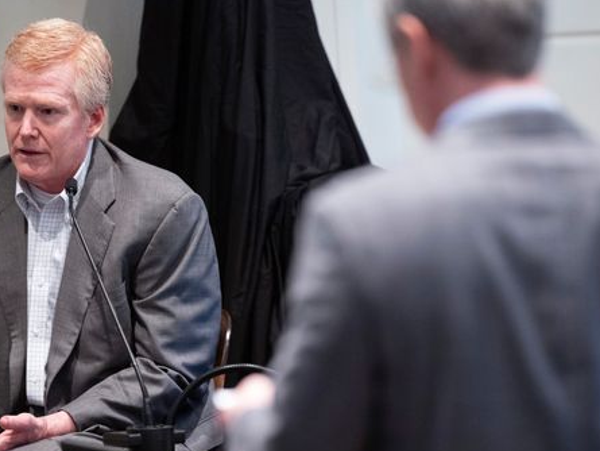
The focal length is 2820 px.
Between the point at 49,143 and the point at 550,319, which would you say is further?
the point at 49,143

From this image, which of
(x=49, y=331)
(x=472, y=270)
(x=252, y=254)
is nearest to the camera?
(x=472, y=270)

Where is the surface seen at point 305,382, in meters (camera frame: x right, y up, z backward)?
(0.00, -0.13, -2.37)

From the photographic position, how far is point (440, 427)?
2359mm

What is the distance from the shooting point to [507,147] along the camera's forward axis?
2411mm

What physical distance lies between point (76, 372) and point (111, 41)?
237 centimetres

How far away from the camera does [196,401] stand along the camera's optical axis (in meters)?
5.30

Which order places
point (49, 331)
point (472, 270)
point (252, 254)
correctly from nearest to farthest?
point (472, 270), point (49, 331), point (252, 254)

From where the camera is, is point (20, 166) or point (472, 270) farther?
point (20, 166)

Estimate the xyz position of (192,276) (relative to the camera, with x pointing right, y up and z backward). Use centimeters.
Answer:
(-21, -10, -538)

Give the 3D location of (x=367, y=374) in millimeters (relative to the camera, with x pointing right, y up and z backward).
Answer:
(56, -124, -2349)

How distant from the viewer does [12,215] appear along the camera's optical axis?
5.52 meters

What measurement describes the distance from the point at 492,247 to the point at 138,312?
9.89ft

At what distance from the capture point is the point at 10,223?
18.1 feet

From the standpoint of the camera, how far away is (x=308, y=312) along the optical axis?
234 centimetres

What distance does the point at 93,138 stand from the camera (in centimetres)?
564

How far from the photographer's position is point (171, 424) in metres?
4.06

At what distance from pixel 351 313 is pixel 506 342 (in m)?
0.13

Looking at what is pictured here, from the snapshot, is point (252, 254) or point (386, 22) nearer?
point (386, 22)

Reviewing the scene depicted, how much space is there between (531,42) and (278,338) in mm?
4753

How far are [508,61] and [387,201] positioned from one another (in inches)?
7.1

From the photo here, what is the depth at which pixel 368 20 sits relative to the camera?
25.9 ft

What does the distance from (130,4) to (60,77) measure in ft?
7.03
